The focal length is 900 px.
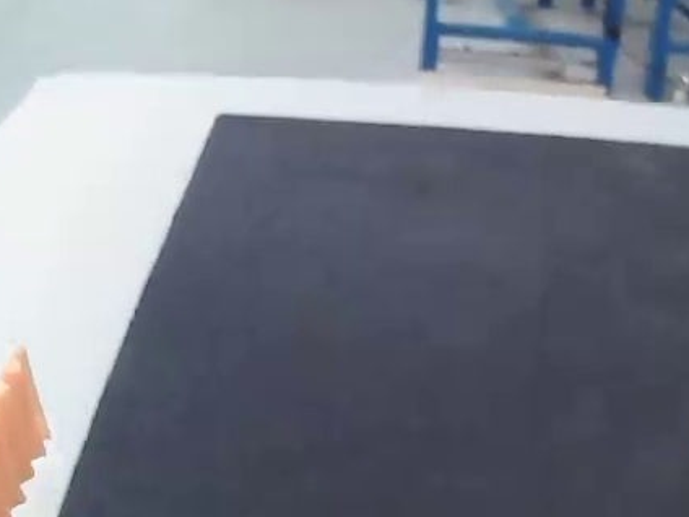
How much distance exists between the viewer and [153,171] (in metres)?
0.86

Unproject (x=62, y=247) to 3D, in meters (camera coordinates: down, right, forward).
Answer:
(-0.007, -0.241, 0.731)

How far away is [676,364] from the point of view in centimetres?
63.0

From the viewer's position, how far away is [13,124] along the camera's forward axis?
949 mm

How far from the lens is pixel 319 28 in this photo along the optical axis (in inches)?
147.57

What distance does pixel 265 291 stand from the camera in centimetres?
68.8

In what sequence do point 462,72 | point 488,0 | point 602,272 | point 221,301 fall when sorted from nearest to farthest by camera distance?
point 221,301, point 602,272, point 462,72, point 488,0

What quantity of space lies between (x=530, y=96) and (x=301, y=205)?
0.42 m

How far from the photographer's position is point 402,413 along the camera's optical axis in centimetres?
57.7

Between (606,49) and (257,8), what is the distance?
1.64 meters

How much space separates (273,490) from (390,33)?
338.8 cm

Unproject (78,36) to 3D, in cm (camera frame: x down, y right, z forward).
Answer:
(-92.7, -113.5, 355.4)

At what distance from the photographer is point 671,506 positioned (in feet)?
1.66

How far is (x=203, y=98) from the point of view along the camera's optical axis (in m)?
1.03

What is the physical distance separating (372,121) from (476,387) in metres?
0.47

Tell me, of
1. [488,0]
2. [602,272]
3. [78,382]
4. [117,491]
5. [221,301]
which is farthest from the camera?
[488,0]

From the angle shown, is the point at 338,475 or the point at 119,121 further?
the point at 119,121

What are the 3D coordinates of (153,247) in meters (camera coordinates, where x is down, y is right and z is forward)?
(-0.008, -0.160, 0.738)

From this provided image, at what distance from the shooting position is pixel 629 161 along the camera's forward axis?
0.94 m

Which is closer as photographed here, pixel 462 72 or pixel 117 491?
pixel 117 491

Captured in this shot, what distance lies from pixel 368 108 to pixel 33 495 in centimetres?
65.6

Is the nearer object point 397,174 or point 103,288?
point 103,288

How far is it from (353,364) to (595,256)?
26.8cm
